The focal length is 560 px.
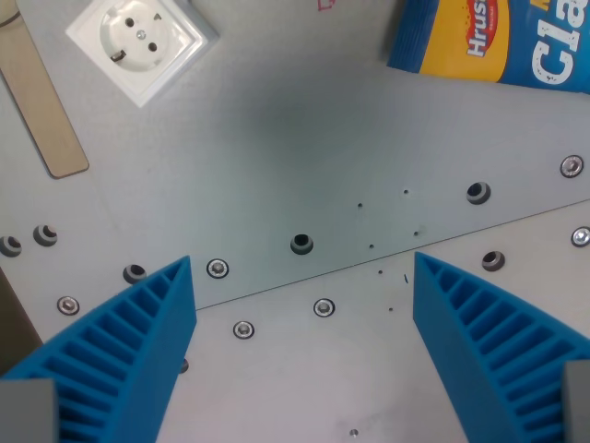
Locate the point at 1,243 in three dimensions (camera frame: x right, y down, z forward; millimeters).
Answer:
(-185, 10, 351)

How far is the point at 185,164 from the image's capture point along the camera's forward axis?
1.106ft

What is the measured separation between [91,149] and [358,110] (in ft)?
0.520

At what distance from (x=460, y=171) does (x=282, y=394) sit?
20.5cm

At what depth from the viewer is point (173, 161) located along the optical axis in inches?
13.25

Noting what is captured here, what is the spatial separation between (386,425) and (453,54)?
0.275 meters

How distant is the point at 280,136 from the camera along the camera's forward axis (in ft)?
1.088

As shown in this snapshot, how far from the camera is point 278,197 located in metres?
0.348

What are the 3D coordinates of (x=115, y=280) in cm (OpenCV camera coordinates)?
(-12.0, 3.5, 36.8)

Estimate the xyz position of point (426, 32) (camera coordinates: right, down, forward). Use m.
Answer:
(0.067, -0.102, 0.295)

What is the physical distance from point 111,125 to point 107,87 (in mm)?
22

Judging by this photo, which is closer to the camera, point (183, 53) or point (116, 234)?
point (183, 53)

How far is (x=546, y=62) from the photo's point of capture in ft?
0.992

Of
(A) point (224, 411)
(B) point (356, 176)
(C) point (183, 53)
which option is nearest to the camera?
(C) point (183, 53)

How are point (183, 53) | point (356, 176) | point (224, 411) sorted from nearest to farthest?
point (183, 53)
point (356, 176)
point (224, 411)

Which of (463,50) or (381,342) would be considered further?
(381,342)

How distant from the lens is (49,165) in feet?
1.096

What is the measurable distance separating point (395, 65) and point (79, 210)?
0.208m

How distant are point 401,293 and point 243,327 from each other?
0.364 feet

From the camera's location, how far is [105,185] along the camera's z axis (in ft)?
1.119

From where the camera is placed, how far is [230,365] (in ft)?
1.316

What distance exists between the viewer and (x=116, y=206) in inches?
13.67

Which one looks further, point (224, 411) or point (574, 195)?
point (224, 411)
